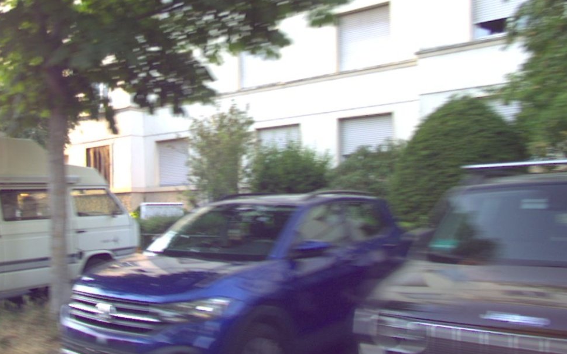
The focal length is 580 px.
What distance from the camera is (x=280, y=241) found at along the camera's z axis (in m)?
4.67

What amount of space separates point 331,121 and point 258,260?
13.7m

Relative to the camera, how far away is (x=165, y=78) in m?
7.52

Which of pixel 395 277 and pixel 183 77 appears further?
pixel 183 77

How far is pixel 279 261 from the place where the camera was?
4.54 metres

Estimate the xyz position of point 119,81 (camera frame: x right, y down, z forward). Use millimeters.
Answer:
(-2048, -1175, 7145)

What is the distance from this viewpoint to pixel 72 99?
6.76 meters

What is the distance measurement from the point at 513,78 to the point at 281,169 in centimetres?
568

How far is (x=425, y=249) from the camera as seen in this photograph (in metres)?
4.36

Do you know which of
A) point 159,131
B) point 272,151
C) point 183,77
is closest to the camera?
point 183,77

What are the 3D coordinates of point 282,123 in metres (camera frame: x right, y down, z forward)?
(-0.11, -1.64, 18.76)

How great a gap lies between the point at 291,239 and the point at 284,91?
46.9 ft

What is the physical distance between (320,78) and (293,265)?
14.0m

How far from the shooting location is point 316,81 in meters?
18.1

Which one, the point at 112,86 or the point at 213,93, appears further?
the point at 213,93

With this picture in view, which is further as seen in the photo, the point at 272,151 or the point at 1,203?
the point at 272,151

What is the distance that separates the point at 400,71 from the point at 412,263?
45.7 feet

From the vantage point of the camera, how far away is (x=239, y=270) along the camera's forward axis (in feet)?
14.3

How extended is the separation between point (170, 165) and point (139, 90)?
44.1 ft

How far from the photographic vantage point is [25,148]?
8043mm

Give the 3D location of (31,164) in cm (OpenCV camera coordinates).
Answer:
(-363, -19, 802)

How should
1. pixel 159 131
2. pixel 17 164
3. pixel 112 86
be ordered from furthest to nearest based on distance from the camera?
pixel 159 131 > pixel 17 164 > pixel 112 86

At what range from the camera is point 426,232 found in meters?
4.39
